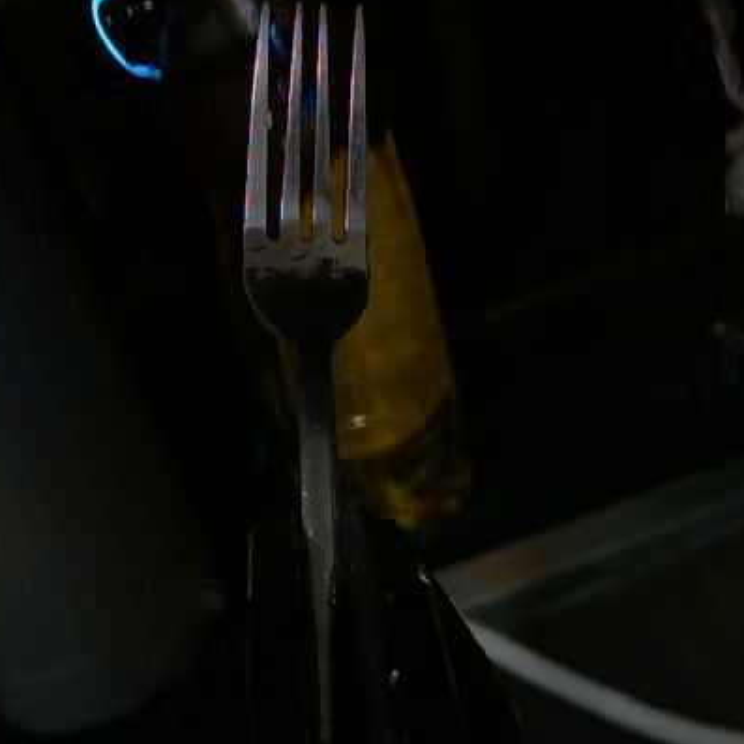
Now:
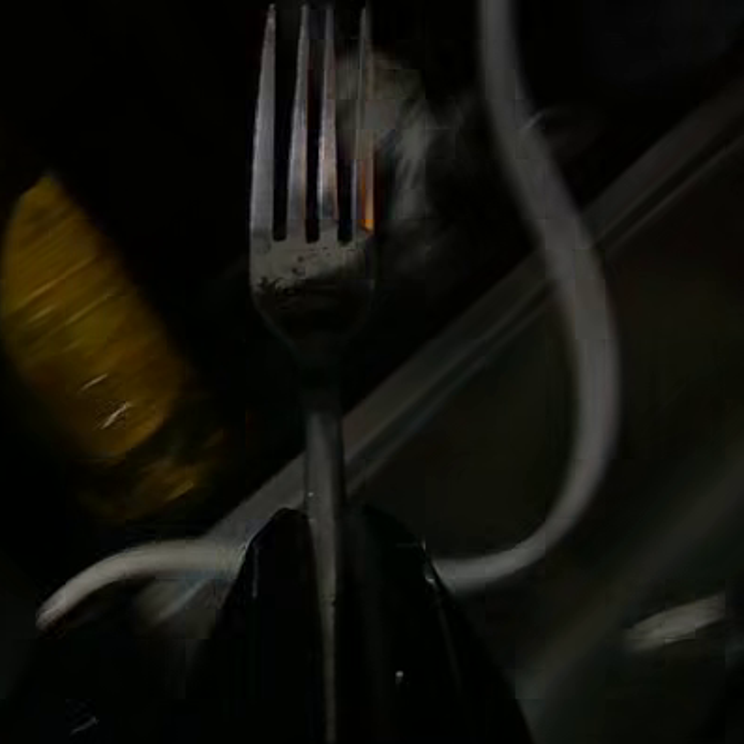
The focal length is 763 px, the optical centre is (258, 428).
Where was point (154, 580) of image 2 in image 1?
hidden
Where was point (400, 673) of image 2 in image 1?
on the gripper
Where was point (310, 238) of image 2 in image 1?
moved
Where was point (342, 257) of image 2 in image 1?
moved
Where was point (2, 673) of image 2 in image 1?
[169, 658]
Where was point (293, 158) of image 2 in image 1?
moved
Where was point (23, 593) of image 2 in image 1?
[210, 576]
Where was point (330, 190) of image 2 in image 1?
moved
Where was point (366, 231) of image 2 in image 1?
moved
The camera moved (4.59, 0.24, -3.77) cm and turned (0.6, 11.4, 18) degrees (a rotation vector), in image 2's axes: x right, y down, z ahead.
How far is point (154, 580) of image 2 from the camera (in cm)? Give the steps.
Same point in image 1: hidden, so can't triangulate
Depth by eye ≈ 34.7 cm
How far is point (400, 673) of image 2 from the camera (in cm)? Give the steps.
Same point in image 1: it moves with the camera, so can't triangulate
Depth by eye ≈ 7.2 cm
